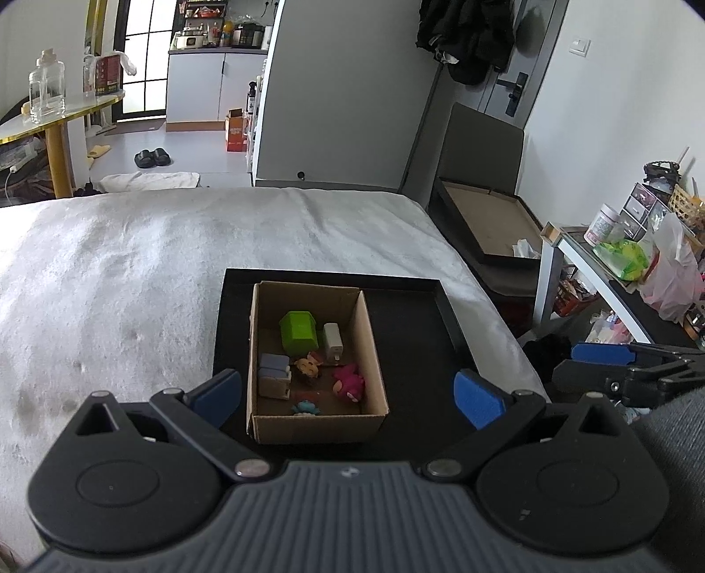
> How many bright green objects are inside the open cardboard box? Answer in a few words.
Just one
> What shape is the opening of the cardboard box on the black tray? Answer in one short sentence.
The opening is roughly rectangular.
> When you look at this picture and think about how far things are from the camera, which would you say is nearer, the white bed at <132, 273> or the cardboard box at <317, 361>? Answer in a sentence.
The cardboard box sits closer.
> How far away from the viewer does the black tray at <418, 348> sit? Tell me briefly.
52.5 centimeters or so.
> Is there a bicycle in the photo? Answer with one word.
No
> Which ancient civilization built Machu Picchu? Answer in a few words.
The Inca
